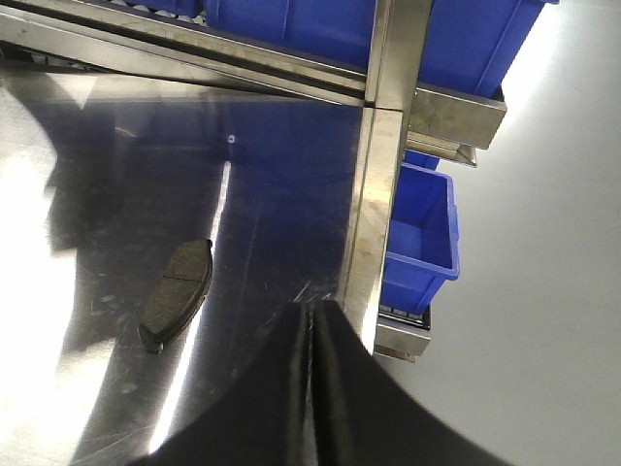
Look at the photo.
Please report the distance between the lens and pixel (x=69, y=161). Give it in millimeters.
Approximately 533 millimeters.

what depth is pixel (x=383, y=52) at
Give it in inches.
24.0 inches from the camera.

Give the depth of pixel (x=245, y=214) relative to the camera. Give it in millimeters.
It's about 483 millimeters away.

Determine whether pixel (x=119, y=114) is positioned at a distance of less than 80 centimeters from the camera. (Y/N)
Y.

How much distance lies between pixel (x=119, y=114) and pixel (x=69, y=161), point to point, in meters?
It comes to 0.110 meters.

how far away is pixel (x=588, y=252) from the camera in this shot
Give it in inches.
Estimated at 63.3 inches.

